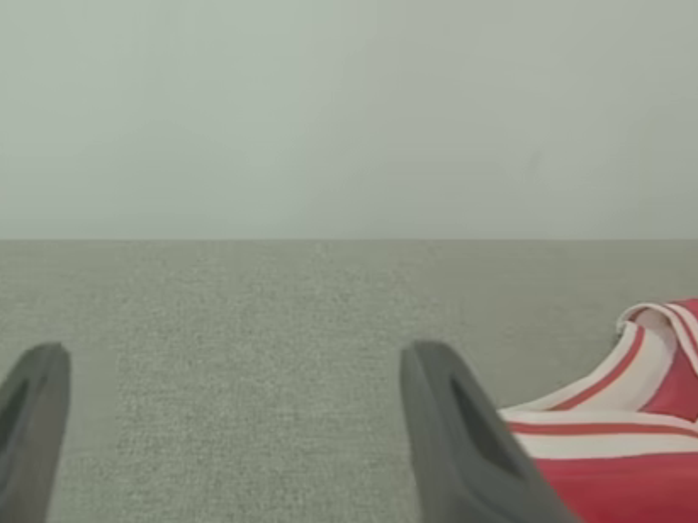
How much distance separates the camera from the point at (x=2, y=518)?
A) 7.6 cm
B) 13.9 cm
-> A)
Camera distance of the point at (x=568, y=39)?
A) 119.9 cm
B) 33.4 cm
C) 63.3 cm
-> C)
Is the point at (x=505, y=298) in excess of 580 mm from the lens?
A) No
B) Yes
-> A)
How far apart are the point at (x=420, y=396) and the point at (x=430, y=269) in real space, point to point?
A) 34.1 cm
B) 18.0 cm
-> A)
